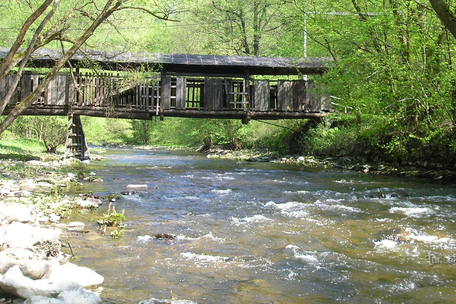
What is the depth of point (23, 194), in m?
7.793
